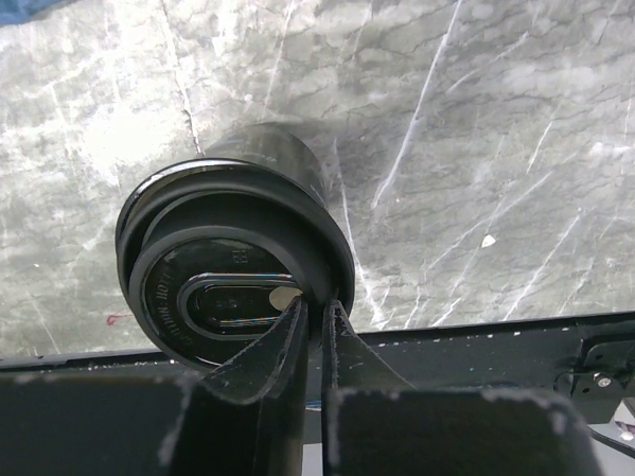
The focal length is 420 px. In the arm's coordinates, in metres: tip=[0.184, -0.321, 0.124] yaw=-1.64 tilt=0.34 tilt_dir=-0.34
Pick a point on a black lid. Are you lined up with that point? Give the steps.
Black lid: at (210, 265)
Where the gripper would land: (309, 185)
Offset right in the picture ≈ -0.038 m
Offset up in the picture ≈ 0.014 m, after correcting for the viewing angle (in raw pixels, the point is below the landing spot)
Picture right, in the arm's axes = (cos(yaw), sin(yaw)) = (cos(-1.64), sin(-1.64)) = (-0.069, -0.998)
Picture up, in the arm's axes = (-sin(yaw), cos(yaw)) = (0.998, -0.069)
Move = offset right × picture right + offset up × picture up = -0.038 × (-0.069, -0.998) + 0.014 × (0.998, -0.069) = (0.017, 0.037) m
New position = tip + move = (0.184, -0.321) + (0.017, 0.037) = (0.201, -0.284) m
Distance to move = √(0.017² + 0.037²) = 0.041 m
Lined up (within 0.02 m)? 0.041 ≥ 0.02, so no
